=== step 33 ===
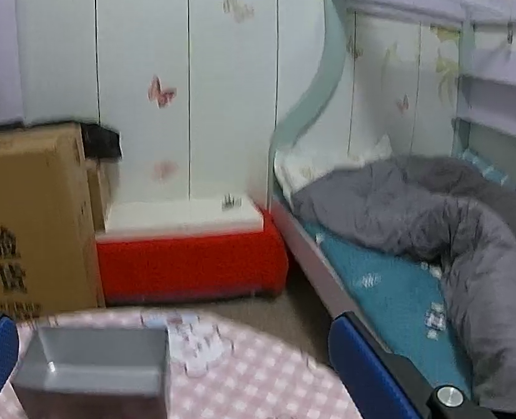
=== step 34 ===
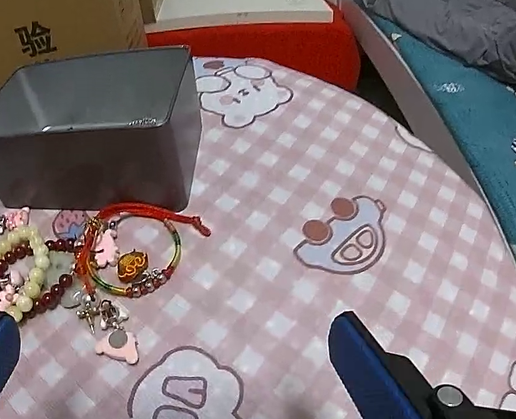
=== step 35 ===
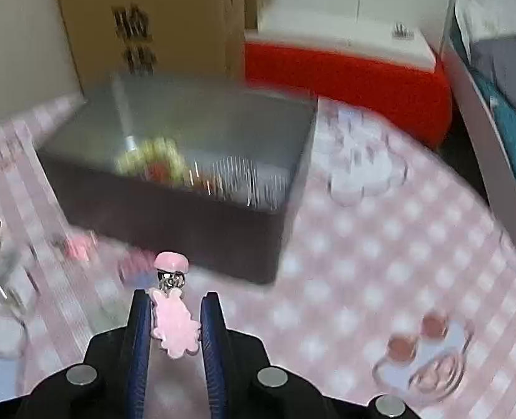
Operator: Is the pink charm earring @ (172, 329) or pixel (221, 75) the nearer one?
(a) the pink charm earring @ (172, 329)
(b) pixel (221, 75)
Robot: (a) the pink charm earring @ (172, 329)
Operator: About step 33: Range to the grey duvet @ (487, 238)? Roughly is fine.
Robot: 3 ft
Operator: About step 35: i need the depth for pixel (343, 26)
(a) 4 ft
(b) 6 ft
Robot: (a) 4 ft
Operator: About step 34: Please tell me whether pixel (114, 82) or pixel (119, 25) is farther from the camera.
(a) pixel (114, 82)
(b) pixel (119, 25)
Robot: (b) pixel (119, 25)
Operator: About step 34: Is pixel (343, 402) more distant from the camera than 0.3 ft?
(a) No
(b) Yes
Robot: (b) Yes
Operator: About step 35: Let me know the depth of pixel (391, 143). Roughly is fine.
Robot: 1 ft
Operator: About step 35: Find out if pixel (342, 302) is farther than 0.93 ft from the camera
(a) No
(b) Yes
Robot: (a) No
